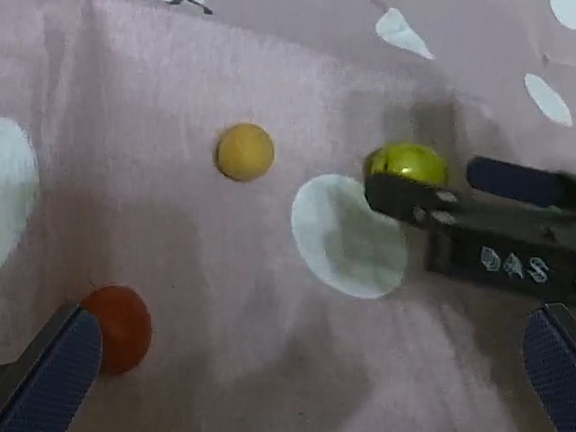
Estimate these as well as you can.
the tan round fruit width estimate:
2.9 cm
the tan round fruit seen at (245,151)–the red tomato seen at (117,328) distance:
10.7 cm
